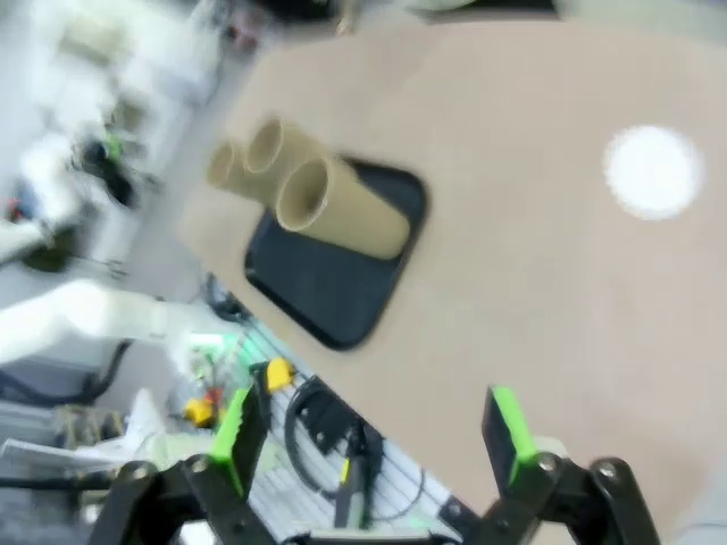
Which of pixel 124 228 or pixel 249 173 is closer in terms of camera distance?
pixel 249 173

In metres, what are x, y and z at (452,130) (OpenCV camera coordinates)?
(0.117, -0.208, 0.517)

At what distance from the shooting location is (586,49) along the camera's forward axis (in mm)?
405

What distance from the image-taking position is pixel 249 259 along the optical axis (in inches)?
28.98

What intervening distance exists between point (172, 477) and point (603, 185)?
0.443 metres

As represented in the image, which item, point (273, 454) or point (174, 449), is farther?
point (273, 454)

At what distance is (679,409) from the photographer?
286 millimetres

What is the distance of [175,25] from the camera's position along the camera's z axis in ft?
10.622

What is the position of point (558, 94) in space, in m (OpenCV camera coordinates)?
(0.234, -0.231, 0.425)

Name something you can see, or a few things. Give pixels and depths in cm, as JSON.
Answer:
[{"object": "coaster", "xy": [652, 170], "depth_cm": 34.1}, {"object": "tray", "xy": [329, 284], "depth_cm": 59.8}]

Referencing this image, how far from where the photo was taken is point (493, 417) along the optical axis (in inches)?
4.86

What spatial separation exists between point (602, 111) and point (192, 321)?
36.36 inches

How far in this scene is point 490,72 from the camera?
1.623ft

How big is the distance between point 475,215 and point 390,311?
16.0 centimetres

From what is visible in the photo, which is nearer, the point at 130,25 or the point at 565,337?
the point at 565,337

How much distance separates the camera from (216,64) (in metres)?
3.674

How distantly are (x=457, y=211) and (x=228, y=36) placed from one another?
137.11 inches

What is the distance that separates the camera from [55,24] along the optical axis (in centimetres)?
239.4
